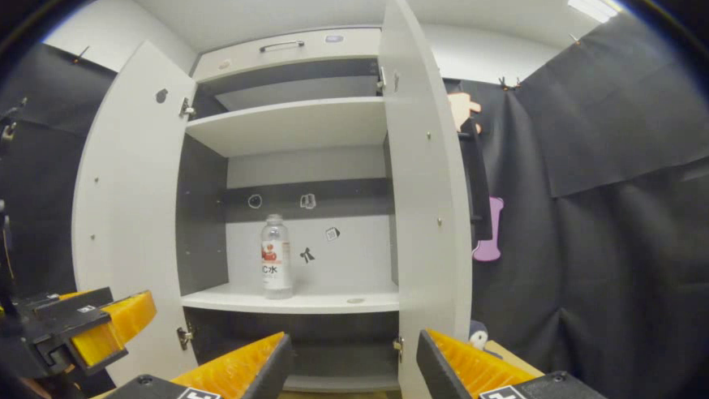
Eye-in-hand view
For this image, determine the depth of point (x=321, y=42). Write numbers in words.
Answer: Fifty-four centimetres
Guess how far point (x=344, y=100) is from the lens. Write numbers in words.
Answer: Fifty centimetres
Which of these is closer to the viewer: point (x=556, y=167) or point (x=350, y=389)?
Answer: Point (x=350, y=389)
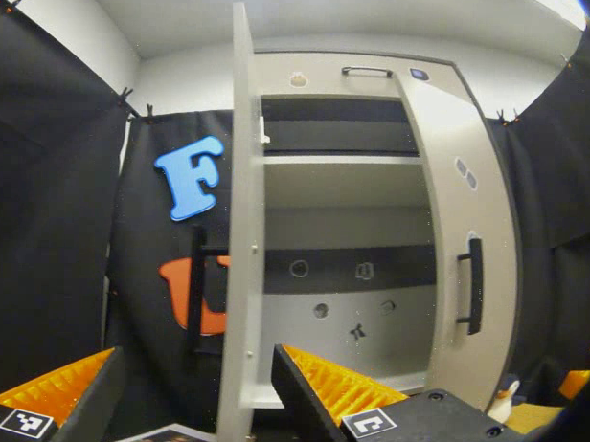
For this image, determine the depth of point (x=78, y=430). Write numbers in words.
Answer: Six centimetres
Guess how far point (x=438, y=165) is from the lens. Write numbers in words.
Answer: Forty-five centimetres
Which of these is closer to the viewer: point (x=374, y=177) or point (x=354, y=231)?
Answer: Point (x=374, y=177)
